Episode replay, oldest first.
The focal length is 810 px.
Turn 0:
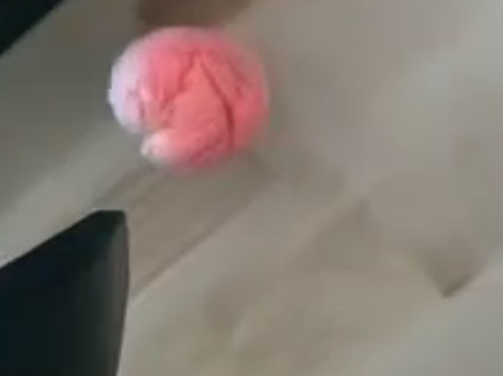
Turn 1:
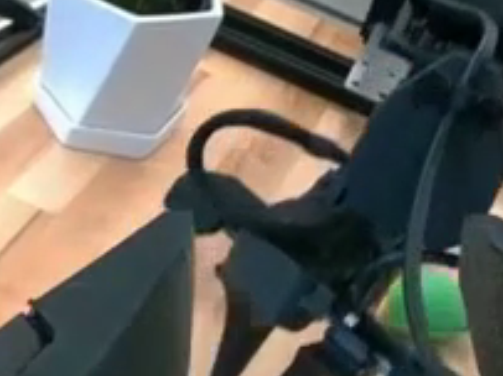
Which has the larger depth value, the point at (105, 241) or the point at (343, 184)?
the point at (105, 241)
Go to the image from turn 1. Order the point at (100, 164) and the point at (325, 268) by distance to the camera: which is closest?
the point at (325, 268)
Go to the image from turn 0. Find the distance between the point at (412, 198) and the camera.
6.8 in
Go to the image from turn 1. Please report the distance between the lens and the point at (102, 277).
3.3 in
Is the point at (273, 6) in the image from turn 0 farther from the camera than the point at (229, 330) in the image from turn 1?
nope
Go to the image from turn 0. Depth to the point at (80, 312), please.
3.4 in
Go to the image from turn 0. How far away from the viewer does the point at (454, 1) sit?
6.4 in
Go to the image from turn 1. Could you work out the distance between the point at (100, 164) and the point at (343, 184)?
13.3 in
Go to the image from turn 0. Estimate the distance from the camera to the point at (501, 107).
6.6 in
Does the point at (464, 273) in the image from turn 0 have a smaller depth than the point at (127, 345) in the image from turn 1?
nope
